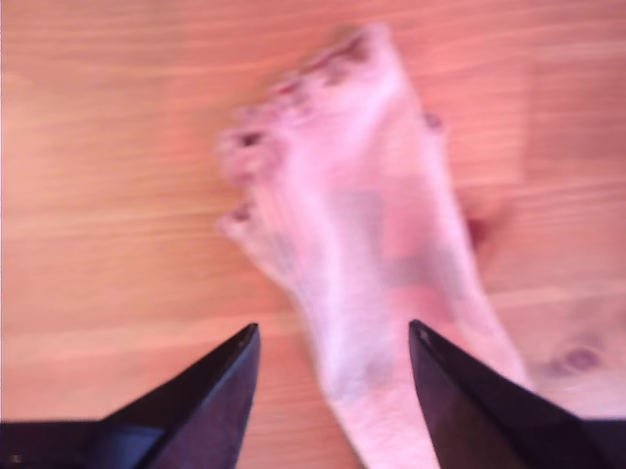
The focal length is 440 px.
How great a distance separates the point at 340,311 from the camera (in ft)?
0.552

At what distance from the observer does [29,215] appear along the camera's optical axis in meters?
0.154

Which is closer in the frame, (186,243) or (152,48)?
(152,48)

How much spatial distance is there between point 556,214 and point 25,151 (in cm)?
19.0

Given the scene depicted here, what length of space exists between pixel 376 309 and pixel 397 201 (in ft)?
0.143

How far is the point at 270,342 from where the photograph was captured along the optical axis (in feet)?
0.585

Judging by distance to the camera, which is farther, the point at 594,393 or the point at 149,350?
the point at 594,393

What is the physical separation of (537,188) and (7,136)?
185mm

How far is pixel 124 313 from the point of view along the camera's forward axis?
169mm

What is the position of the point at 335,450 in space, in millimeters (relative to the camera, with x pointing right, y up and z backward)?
(7, -94, -199)

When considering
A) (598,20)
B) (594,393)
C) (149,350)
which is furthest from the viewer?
(594,393)

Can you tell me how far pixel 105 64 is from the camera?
0.460 feet

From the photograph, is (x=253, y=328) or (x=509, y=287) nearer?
(x=253, y=328)

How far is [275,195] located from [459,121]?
7.0cm

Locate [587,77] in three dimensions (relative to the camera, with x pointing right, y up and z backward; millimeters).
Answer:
(93, 56, -154)

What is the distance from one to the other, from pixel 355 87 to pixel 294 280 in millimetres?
70

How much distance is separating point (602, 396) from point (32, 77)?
0.258 metres

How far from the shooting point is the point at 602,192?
16.9 centimetres

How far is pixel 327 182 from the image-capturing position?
15.0 cm

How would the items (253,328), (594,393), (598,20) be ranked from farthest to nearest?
1. (594,393)
2. (598,20)
3. (253,328)

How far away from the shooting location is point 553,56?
15.1 cm

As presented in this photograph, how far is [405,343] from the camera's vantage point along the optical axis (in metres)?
0.179

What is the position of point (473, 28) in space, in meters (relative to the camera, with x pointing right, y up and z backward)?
(0.051, 0.069, -0.146)
